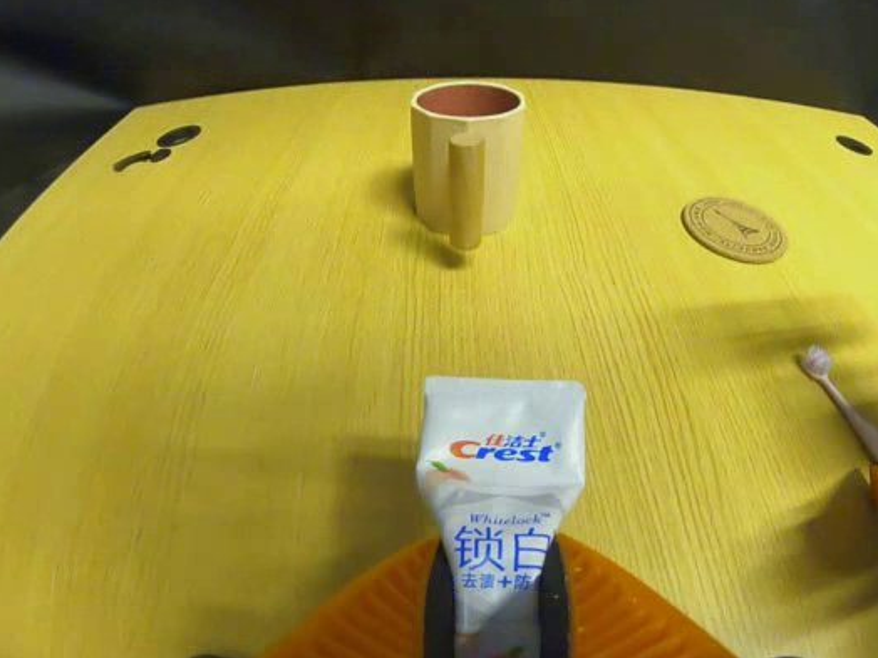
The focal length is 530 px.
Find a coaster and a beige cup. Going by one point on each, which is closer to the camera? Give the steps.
Coaster: at (733, 228), depth ≈ 40.9 cm
Beige cup: at (473, 99), depth ≈ 35.9 cm
Comparison: 35.9 < 40.9
Answer: beige cup
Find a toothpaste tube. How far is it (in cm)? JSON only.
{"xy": [501, 462], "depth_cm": 13.4}
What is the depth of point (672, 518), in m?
0.23
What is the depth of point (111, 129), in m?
0.53
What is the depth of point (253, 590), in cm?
19.1
